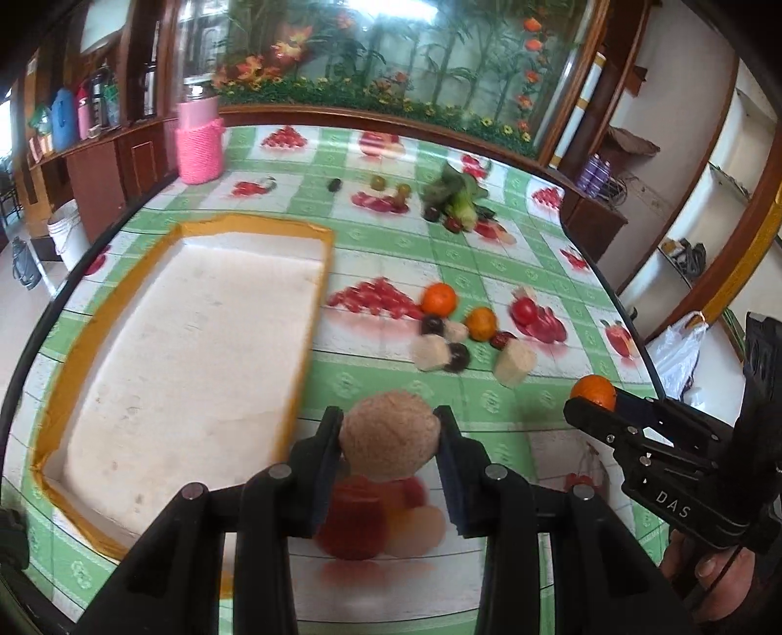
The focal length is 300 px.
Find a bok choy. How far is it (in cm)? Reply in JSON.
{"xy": [459, 200], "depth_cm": 40.2}
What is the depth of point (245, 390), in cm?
19.5
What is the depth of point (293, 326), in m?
0.240
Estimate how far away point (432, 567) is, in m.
0.148
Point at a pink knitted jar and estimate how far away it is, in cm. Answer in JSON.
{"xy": [199, 142], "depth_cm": 30.9}
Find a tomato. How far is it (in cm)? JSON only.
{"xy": [524, 308], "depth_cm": 29.7}
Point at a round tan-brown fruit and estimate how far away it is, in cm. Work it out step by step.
Location: (388, 432)
Opposite edges: (340, 445), (440, 425)
Apparent span = sqrt((440 - 340)**2 + (445 - 425)**2) = 102 px
Real span ~ 3.5 cm
Distance from the camera = focal length * real span / apparent span = 300 * 3.5 / 102 = 10.3 cm
